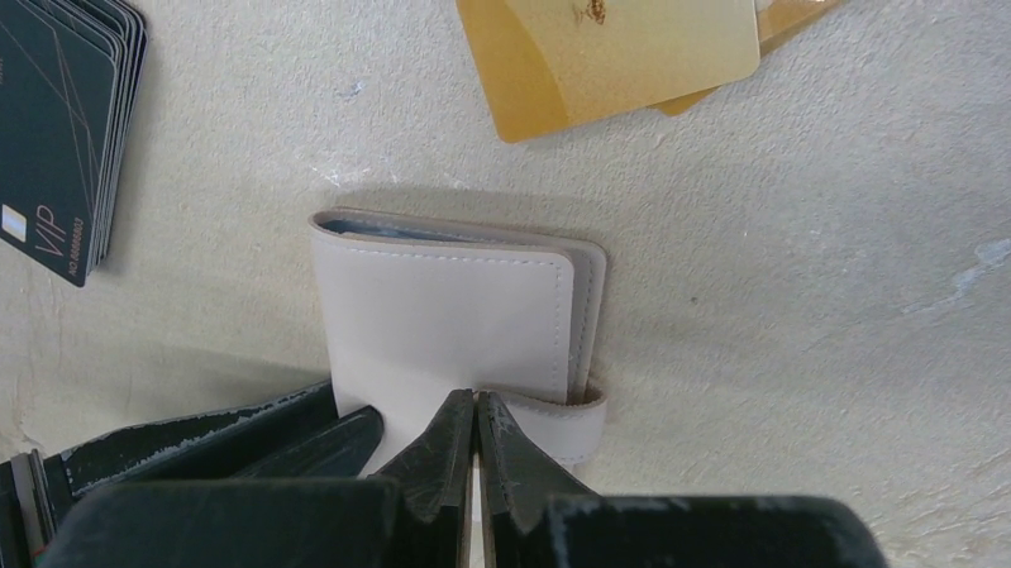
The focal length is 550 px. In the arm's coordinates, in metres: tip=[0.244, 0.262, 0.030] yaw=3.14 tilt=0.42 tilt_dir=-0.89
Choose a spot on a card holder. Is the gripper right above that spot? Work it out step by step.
Card holder: at (461, 302)
Where the gripper would land: (499, 360)
Error right in the picture ≈ -0.007 m
Error up in the picture ≈ 0.027 m
Picture right, in the arm's axes = (cos(yaw), sin(yaw)) = (cos(3.14), sin(3.14)) = (-1.000, 0.002)
Picture up, in the arm's axes = (-sin(yaw), cos(yaw)) = (-0.002, -1.000)
Move = error right · picture right + error up · picture up = -0.007 · (-1.000, 0.002) + 0.027 · (-0.002, -1.000) = (0.007, -0.027) m
Goal = tip + move = (0.244, 0.262) + (0.007, -0.027) = (0.251, 0.235) m
Length of the move = √(0.007² + (-0.027)²) = 0.028 m
Lined up (within 0.02 m)? 0.028 ≥ 0.02, so no
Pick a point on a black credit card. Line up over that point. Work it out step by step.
Black credit card: at (39, 57)
Where the gripper would land: (499, 360)
Error right in the picture ≈ -0.120 m
Error up in the picture ≈ 0.085 m
Picture right, in the arm's axes = (cos(yaw), sin(yaw)) = (cos(3.14), sin(3.14)) = (-1.000, 0.002)
Picture up, in the arm's axes = (-sin(yaw), cos(yaw)) = (-0.002, -1.000)
Move = error right · picture right + error up · picture up = -0.120 · (-1.000, 0.002) + 0.085 · (-0.002, -1.000) = (0.120, -0.085) m
Goal = tip + move = (0.244, 0.262) + (0.120, -0.085) = (0.364, 0.177) m
Length of the move = √(0.120² + (-0.085)²) = 0.147 m
Lined up already (within 0.02 m)? 0.147 ≥ 0.02, so no
